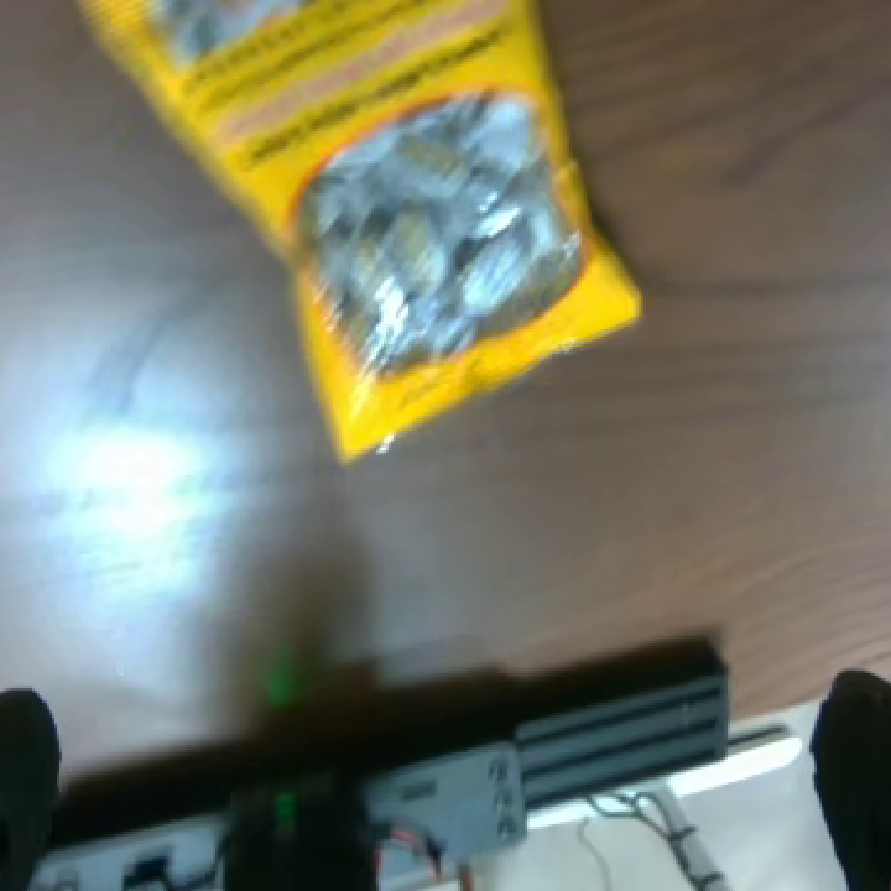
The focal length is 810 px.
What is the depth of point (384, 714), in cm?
35.1
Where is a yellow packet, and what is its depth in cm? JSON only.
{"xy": [365, 110], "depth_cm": 21.5}
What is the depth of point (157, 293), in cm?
25.3
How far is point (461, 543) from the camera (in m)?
0.32
